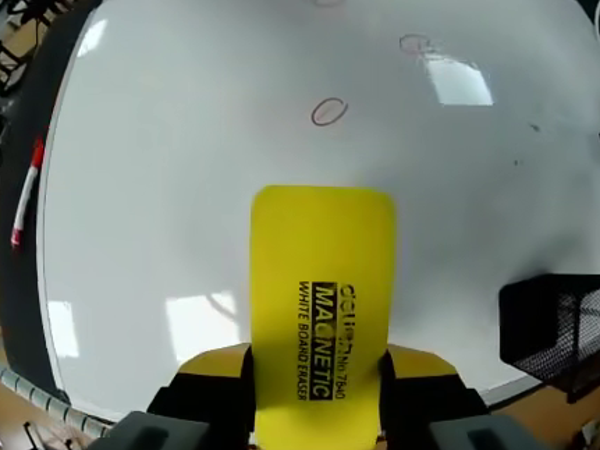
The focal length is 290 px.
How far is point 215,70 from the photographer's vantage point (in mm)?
249

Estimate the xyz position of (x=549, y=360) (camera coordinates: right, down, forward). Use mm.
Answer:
(202, 113, 156)

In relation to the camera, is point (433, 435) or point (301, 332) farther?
point (301, 332)

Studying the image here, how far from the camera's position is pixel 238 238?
226mm

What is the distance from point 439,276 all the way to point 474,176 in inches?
3.61

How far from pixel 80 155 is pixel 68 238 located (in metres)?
0.092

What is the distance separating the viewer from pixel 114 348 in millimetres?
224

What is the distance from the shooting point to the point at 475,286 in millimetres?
206

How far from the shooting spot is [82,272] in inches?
9.27

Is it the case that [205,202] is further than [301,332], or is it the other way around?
[205,202]

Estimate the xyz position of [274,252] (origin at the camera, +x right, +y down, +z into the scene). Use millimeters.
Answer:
(-8, 8, 89)

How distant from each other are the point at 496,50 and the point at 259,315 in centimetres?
35.0

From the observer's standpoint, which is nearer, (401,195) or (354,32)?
(401,195)

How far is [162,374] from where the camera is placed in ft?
0.714

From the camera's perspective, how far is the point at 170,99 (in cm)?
24.9

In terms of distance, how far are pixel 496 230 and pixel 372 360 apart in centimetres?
19.2

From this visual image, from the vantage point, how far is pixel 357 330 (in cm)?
8.7

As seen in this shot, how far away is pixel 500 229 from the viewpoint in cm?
20.9

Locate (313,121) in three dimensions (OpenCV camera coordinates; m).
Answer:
(0.011, -0.086, 0.233)

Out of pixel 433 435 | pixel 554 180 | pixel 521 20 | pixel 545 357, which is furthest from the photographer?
pixel 521 20

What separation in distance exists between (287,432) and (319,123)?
0.712ft

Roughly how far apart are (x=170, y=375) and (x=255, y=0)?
393mm

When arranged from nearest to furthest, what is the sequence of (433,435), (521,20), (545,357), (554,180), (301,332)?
(433,435)
(301,332)
(545,357)
(554,180)
(521,20)
